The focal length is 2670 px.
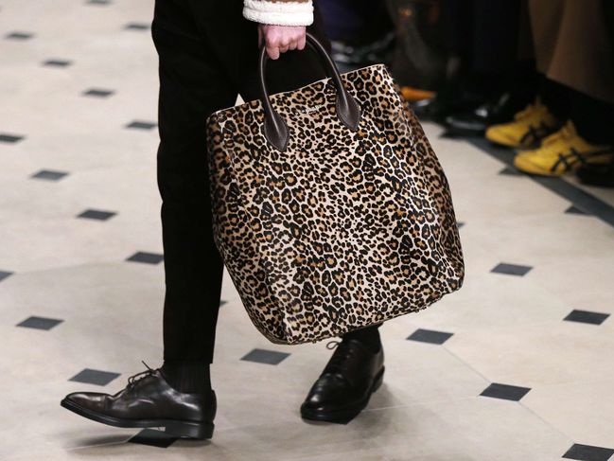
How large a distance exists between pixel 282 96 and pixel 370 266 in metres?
0.40

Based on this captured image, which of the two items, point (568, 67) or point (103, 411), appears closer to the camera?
point (103, 411)

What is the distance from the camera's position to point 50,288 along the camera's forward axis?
331 inches

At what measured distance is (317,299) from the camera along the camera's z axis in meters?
5.59

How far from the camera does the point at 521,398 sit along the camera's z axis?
6.96 metres

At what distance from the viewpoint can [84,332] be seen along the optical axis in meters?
7.78

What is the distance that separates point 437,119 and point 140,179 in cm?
193

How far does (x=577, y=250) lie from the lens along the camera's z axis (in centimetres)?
898

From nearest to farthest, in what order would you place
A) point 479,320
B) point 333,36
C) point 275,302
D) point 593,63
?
point 275,302, point 479,320, point 593,63, point 333,36

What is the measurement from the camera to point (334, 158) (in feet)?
18.4

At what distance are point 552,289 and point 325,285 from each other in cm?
286

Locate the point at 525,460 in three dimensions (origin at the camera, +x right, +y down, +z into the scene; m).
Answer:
(0.52, 0.55, 6.33)

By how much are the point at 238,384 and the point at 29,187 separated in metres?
3.28

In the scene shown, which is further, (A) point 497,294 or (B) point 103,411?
(A) point 497,294

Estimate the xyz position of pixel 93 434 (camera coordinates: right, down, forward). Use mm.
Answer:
(-530, 504, 6608)

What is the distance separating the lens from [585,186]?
10.3 m

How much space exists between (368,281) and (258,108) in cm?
44

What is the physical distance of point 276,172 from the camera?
5.53 m

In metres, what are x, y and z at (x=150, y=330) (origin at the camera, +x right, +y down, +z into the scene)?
(-0.46, 0.29, 7.78)

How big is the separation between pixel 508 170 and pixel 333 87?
16.6 feet

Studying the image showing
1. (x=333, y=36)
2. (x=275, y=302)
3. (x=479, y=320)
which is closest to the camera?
(x=275, y=302)

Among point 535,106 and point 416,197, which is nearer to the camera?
point 416,197

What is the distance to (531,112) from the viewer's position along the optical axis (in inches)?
444
